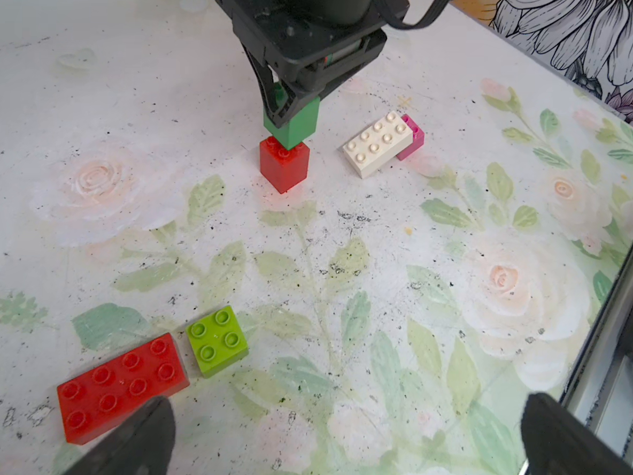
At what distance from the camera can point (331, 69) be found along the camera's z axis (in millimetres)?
207

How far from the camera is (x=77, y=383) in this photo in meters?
0.23

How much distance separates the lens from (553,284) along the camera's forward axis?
1.022 ft

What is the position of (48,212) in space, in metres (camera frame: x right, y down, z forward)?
(-0.206, -0.019, 0.303)

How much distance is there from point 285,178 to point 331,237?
6.2 cm

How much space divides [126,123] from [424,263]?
303 mm

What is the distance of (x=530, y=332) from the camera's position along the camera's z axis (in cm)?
28.8

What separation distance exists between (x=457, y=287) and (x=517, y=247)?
0.270 ft

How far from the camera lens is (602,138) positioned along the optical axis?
1.389ft

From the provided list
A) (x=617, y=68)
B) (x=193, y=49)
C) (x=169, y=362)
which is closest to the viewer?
(x=169, y=362)

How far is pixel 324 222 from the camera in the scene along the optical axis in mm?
321

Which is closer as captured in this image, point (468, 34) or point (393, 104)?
point (393, 104)

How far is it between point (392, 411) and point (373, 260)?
0.11 m

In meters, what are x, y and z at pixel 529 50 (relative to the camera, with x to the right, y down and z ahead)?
(0.371, -0.305, 0.574)

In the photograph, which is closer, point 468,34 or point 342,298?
point 342,298

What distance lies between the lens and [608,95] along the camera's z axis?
0.52 metres

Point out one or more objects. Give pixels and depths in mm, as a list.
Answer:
- small red square brick [284, 164]: 303 mm

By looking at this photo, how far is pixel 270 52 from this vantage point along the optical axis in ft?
0.61
